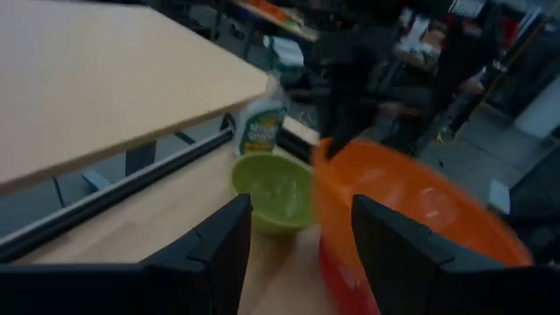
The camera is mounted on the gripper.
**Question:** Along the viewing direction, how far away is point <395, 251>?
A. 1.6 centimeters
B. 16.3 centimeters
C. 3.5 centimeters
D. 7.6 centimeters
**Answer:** D. 7.6 centimeters

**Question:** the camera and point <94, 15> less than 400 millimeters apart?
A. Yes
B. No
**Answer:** B. No

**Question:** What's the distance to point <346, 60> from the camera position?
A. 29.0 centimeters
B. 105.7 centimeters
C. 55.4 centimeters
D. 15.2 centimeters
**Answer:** A. 29.0 centimeters

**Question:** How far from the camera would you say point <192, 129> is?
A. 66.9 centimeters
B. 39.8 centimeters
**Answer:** A. 66.9 centimeters

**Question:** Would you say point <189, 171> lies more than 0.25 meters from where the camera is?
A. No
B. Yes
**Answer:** B. Yes

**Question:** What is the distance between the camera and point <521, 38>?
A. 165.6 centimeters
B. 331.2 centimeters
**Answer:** B. 331.2 centimeters

